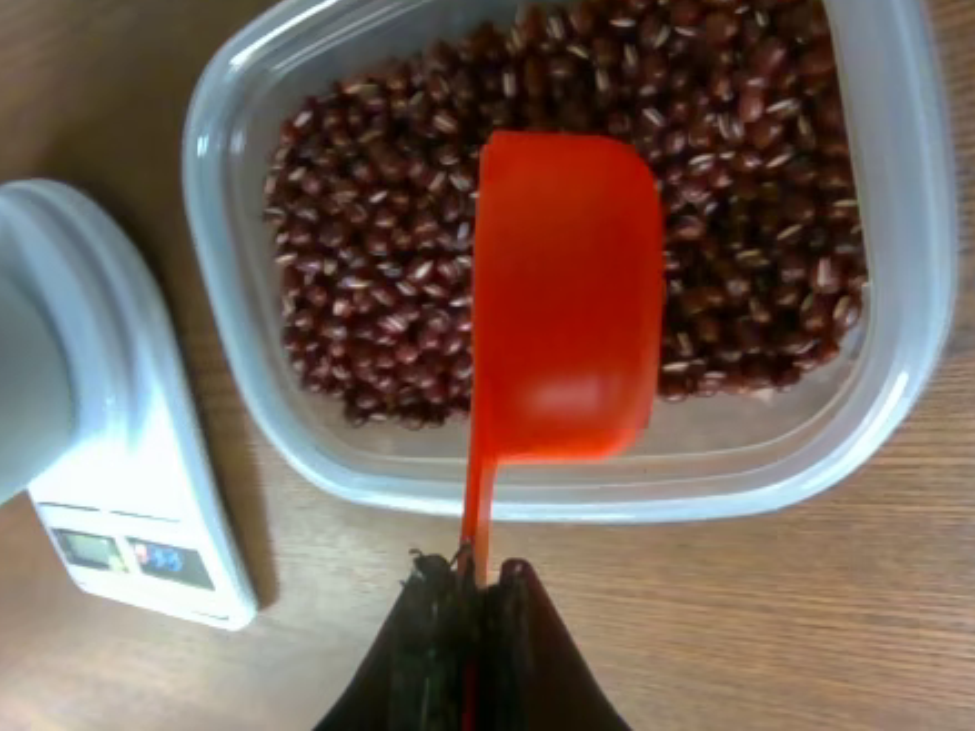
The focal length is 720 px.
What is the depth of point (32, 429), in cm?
29.1
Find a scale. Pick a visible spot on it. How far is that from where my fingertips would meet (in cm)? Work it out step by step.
Where the fingertips would meet: at (485, 594), depth ≈ 9.5 cm
Scale: at (125, 498), depth ≈ 34.6 cm
Ahead = object depth - fingertip depth = 34.6 - 9.5 = 25.1 cm
Right of the fingertips ≈ -17.4 cm
Down from the fingertips ≈ 4.7 cm
Straight-line distance = sqrt(ahead^2 + right^2 + down^2) = sqrt(25.1^2 + (-17.4)^2 + 4.7^2) = 30.9 cm
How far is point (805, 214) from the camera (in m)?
0.14
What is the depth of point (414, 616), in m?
0.07
